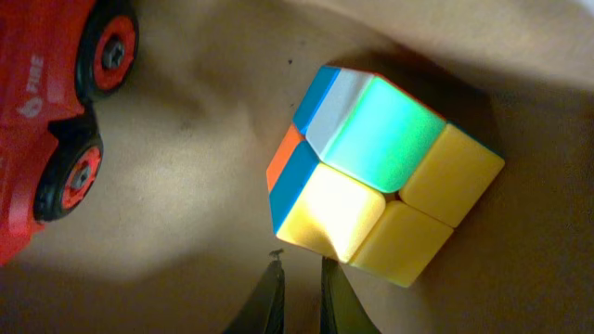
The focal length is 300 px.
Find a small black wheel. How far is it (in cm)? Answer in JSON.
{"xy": [108, 47], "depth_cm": 8.3}
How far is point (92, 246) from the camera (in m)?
0.127
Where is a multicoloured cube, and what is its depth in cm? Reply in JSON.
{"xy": [369, 145], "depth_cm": 8.5}
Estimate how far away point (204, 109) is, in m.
0.115
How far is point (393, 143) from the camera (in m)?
0.086
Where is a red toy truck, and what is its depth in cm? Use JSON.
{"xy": [69, 38], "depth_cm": 7.0}
